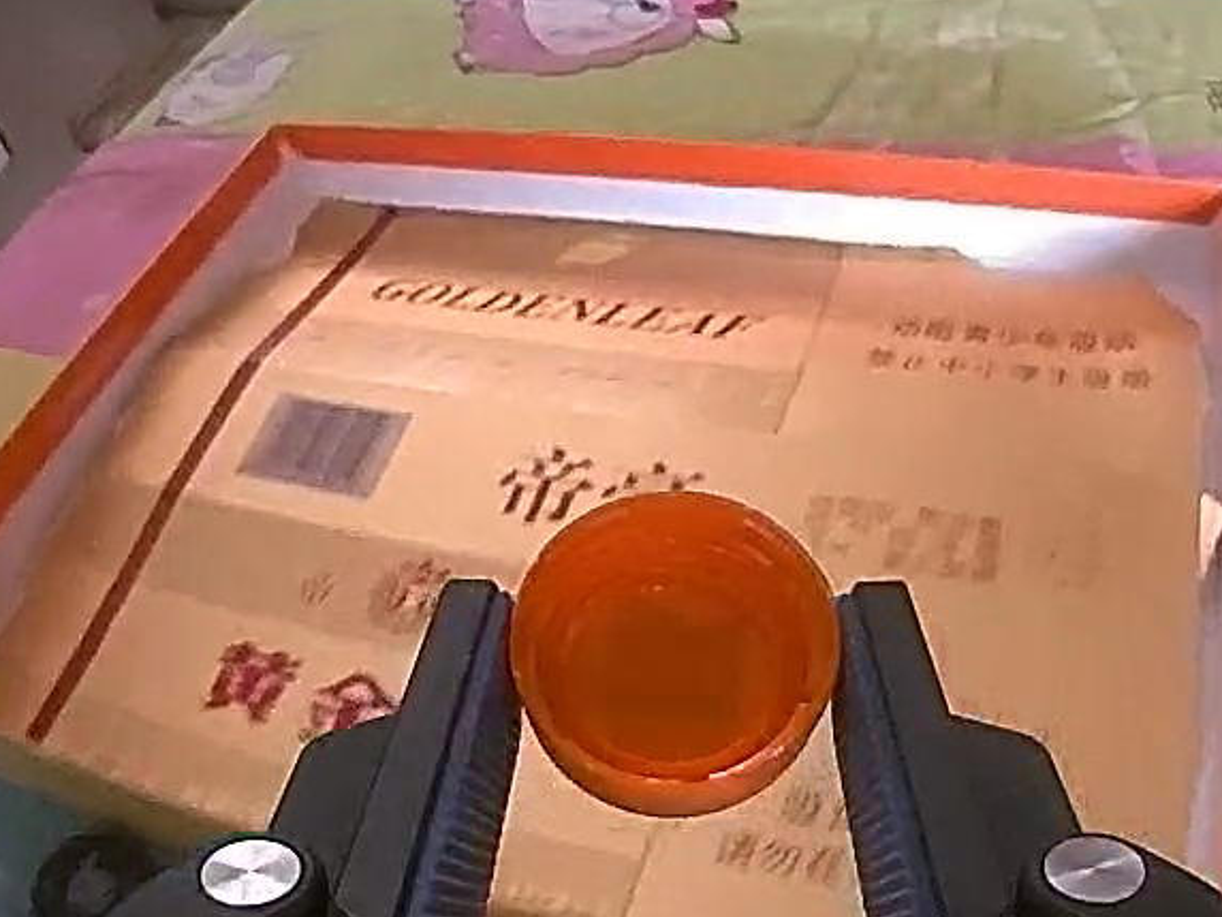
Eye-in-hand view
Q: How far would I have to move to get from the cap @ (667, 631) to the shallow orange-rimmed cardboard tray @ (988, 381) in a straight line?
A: roughly 0.228 m
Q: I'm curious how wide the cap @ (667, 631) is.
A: roughly 0.030 m
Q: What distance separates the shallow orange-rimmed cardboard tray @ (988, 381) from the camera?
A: Maybe 0.330 m.
